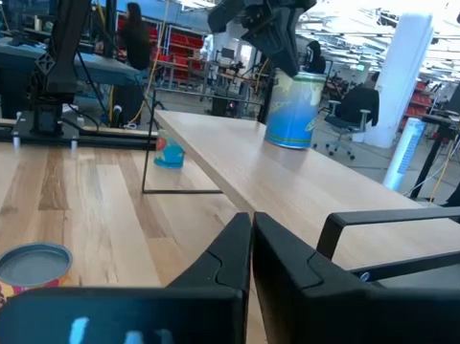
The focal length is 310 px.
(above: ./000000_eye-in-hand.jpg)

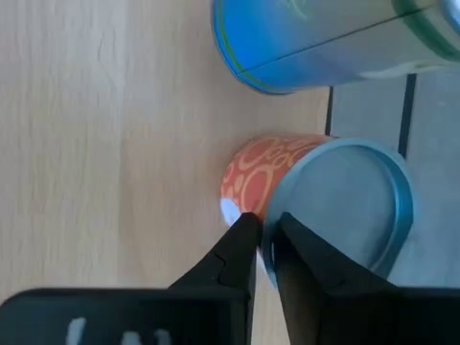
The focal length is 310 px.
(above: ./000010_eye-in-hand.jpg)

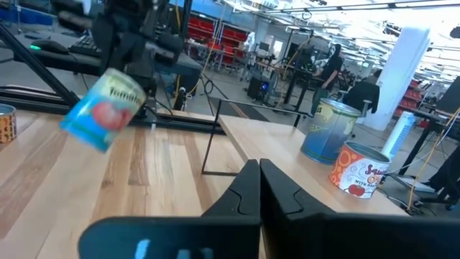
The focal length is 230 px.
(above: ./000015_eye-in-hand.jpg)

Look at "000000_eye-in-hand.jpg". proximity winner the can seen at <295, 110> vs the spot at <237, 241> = the spot at <237, 241>
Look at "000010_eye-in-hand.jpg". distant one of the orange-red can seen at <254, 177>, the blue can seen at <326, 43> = the orange-red can
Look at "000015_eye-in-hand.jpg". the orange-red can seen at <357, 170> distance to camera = 31.8 cm
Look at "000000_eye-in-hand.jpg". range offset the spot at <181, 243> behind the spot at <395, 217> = 23.4 cm
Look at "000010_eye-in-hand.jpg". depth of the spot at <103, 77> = 12.5 cm
